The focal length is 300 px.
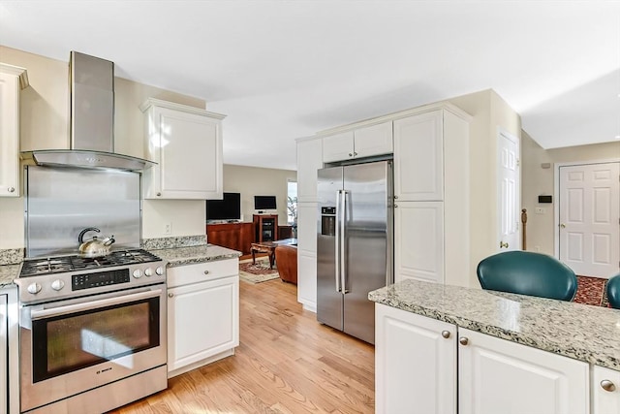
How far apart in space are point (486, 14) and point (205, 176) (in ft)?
7.97

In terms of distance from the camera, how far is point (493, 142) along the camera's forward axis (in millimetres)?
2834

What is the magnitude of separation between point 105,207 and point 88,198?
14 cm

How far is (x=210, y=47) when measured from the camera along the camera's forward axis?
83.6 inches

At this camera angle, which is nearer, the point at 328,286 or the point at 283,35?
the point at 283,35

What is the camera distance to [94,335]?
1.90m

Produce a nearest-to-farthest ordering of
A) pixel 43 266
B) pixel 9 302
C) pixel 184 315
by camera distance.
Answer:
pixel 9 302
pixel 43 266
pixel 184 315

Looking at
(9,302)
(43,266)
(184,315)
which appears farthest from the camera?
(184,315)

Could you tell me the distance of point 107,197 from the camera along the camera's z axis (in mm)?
2531

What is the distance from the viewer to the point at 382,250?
9.23 feet

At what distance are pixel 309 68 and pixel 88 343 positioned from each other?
2490mm

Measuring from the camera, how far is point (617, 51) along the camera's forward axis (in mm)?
2219

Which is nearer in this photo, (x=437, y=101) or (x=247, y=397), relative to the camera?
(x=247, y=397)

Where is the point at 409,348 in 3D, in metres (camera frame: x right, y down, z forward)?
(0.45, 0.64, 1.35)

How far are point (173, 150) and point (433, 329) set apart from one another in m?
2.41

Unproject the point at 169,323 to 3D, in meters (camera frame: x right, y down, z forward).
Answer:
(-1.05, 0.87, 2.23)

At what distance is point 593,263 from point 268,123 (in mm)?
6058

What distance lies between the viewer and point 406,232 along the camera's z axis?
2.79 meters

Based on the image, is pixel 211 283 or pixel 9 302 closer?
pixel 9 302

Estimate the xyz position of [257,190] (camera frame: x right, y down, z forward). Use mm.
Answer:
(-1532, -478, 8672)

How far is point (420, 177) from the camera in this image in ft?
8.82

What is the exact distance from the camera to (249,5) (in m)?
1.67

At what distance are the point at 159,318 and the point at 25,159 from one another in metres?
1.53
